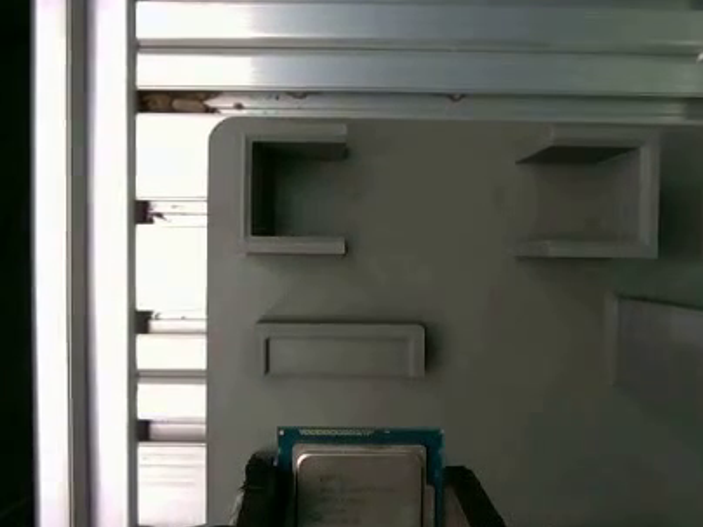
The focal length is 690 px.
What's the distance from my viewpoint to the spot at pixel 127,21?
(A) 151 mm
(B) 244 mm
(B) 244 mm
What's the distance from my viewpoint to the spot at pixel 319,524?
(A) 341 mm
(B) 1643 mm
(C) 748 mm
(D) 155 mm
(D) 155 mm
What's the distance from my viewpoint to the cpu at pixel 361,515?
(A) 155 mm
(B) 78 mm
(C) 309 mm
(A) 155 mm
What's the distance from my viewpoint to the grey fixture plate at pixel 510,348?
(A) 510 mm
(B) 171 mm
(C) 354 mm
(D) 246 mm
(D) 246 mm
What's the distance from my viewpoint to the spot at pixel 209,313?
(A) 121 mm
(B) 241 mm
(B) 241 mm
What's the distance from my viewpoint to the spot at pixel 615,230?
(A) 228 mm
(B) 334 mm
(A) 228 mm
